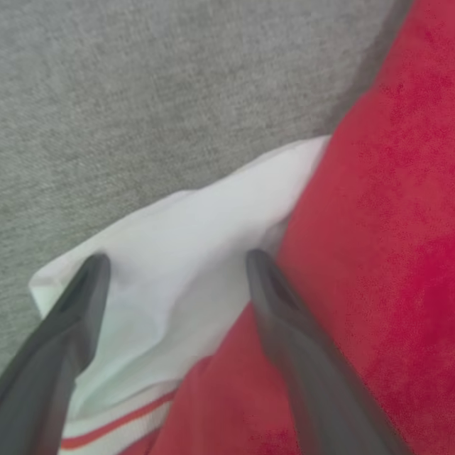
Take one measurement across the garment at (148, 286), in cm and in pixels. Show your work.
Actual size ≈ 5.1 cm
Opposite edges: (85, 242), (222, 337)
Size in pixels = sqrt((222 - 85)^2 + (337 - 242)^2) = 167 px
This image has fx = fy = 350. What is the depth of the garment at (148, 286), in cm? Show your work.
Depth = focal length * actual size / size in pixels = 350 * 5.1 / 167 = 10.7 cm
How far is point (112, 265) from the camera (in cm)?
10.4
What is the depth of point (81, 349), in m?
0.080
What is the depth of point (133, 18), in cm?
9.8
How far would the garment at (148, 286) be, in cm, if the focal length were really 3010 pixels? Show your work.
Depth = focal length * actual size / size in pixels = 3010 * 5.1 / 167 = 91.9 cm
